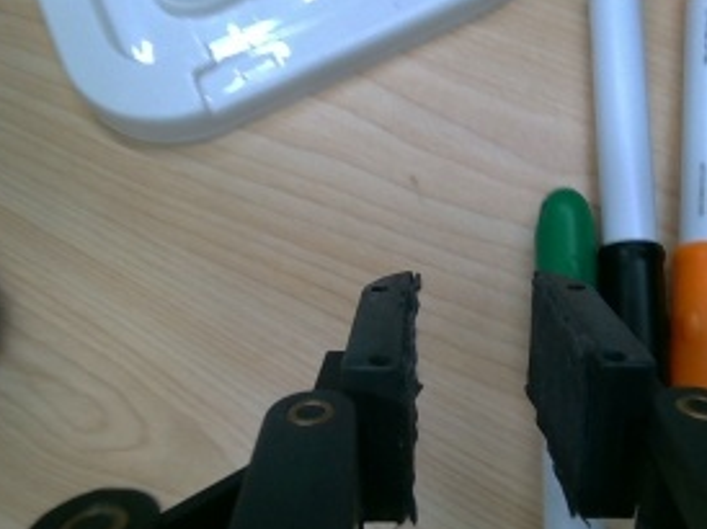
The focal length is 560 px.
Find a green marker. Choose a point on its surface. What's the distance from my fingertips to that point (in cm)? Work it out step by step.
Where the fingertips would meet: pixel (471, 311), depth ≈ 11.2 cm
Green marker: pixel (568, 233), depth ≈ 14.9 cm
Ahead = object depth − fingertip depth = 14.9 − 11.2 = 3.7 cm
Right of the fingertips ≈ 2.9 cm
Down from the fingertips ≈ -1.9 cm
Distance = √(ahead² + right² + down²) = √(3.7² + 2.9² + (-1.9)²) = 5.1 cm
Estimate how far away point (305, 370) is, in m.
0.162
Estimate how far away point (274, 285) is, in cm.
16.9
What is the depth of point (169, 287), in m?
0.171
